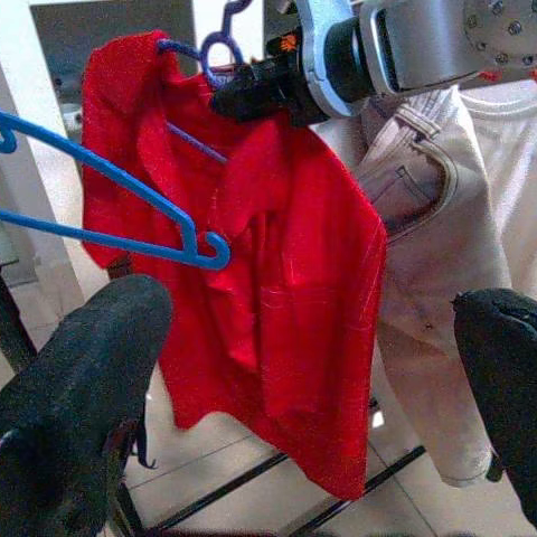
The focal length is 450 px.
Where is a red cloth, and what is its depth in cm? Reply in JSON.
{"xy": [271, 340], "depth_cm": 44.5}
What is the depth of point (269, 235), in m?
0.402
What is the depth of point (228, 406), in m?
0.651
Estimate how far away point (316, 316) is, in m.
0.413
